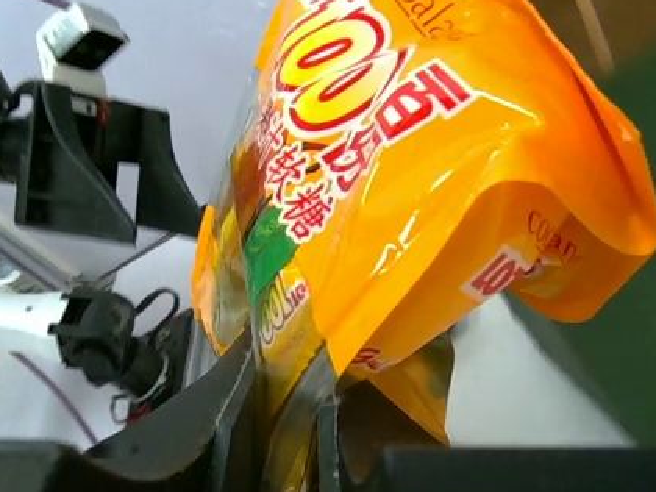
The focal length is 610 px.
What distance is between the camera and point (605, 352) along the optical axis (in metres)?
0.31

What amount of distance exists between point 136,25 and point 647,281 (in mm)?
688

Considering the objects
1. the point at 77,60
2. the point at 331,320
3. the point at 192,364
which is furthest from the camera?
the point at 192,364

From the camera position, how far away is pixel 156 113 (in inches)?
19.89

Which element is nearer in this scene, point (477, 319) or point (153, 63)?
point (477, 319)

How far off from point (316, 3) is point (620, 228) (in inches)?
3.34

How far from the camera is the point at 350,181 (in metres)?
0.11

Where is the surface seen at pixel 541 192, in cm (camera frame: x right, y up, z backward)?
(3.1, 0.8, -8.9)

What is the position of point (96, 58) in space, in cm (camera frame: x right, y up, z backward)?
(-17.6, 14.2, -46.3)

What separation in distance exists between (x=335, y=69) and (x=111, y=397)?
739mm

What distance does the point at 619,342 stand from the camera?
0.995 ft

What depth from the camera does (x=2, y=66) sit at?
2.576ft

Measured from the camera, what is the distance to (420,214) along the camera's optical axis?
0.09 meters

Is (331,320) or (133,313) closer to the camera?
(331,320)

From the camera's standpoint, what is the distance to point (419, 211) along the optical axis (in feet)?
0.31

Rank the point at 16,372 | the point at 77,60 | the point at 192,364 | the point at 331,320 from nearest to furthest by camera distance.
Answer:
the point at 331,320 → the point at 77,60 → the point at 192,364 → the point at 16,372

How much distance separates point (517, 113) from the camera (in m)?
0.09

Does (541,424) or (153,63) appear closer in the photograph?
(541,424)

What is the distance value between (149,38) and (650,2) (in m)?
0.62

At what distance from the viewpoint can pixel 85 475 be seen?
0.119 ft

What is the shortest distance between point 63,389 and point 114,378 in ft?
0.81

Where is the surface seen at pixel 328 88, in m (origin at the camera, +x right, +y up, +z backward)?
(0.000, 0.032, -0.126)

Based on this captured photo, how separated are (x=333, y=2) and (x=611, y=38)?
263 millimetres
